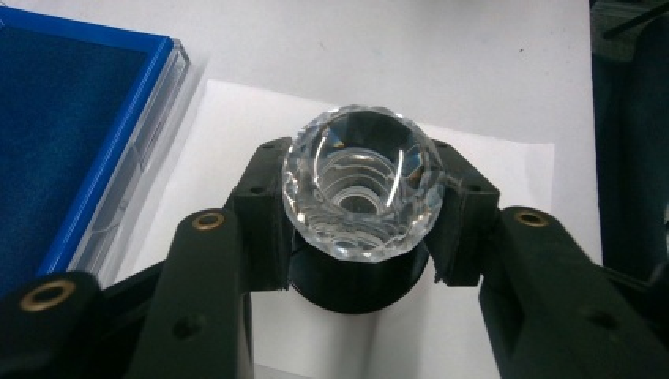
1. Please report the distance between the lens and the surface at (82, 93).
Estimated at 0.134 m.
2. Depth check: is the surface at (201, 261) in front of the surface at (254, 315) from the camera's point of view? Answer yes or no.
yes
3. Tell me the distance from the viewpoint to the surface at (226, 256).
I'd say 0.066 m.
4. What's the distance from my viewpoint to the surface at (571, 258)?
It's roughly 0.064 m from the lens.
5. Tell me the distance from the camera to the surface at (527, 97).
0.151 m, roughly.
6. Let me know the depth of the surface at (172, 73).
Estimated at 0.145 m.
